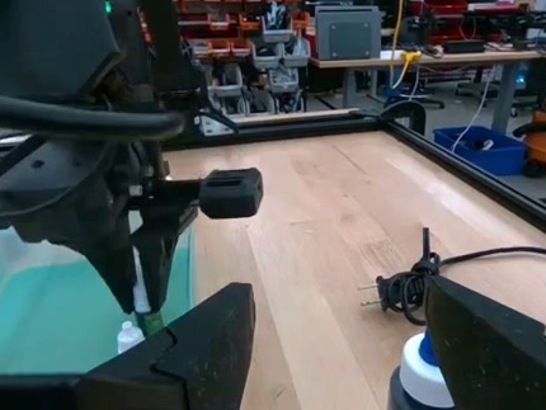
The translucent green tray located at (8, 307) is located 36.3 cm from the end effector's fingertips.
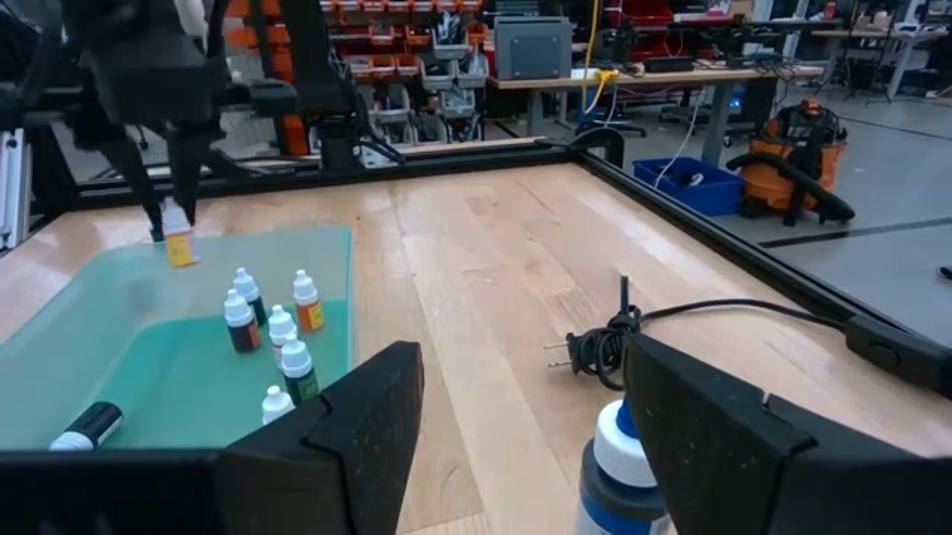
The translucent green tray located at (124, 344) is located 39.1 cm from the end effector's fingertips.
